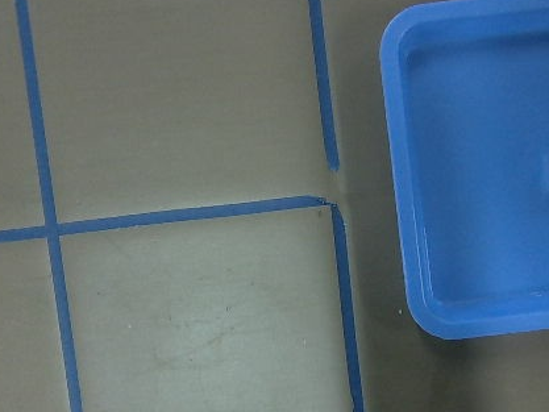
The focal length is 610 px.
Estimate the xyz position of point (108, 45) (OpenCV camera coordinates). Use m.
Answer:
(-0.136, -0.132, 0.523)

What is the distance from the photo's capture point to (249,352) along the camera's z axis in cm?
51.8

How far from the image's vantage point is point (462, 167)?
50.0cm

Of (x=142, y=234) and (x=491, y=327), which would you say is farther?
(x=142, y=234)

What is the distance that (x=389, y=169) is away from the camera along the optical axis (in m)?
0.51

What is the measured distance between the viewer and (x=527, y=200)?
0.50 m

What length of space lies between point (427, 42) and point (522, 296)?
0.740 feet

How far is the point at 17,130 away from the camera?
1.738 feet

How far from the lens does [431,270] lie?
0.50m

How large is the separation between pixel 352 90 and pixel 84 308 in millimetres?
291

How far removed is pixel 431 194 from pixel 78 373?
0.34 metres

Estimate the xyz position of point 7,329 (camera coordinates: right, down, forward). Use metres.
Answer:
(-0.226, 0.106, 0.533)

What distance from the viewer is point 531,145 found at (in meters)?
0.50

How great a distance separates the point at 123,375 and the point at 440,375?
10.66 inches

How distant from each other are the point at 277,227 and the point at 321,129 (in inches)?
3.52

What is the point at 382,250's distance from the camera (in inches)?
19.98

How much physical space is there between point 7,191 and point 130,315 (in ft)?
0.48

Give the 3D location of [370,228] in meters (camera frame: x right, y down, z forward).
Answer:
(0.081, 0.019, 0.508)

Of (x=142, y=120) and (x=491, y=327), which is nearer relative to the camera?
(x=491, y=327)

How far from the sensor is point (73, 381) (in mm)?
530
